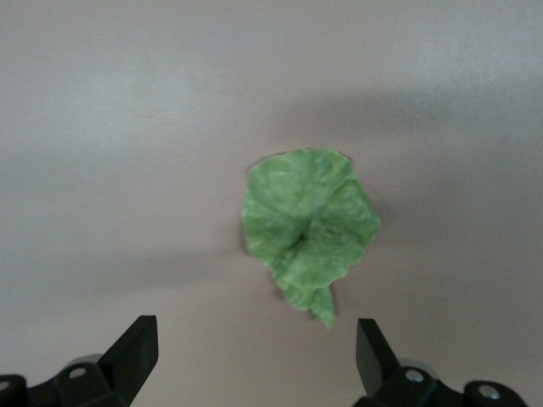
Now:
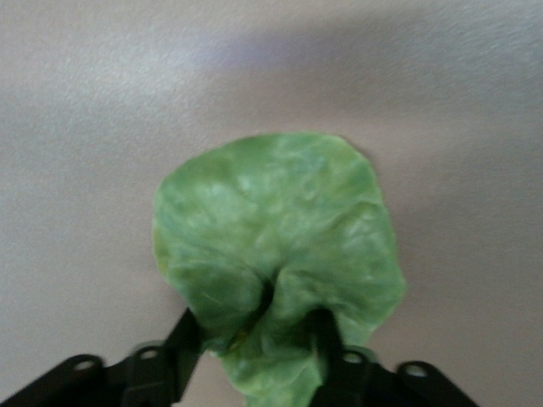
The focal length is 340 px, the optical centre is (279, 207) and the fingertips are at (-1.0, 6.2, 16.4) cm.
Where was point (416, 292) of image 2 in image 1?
[385, 226]
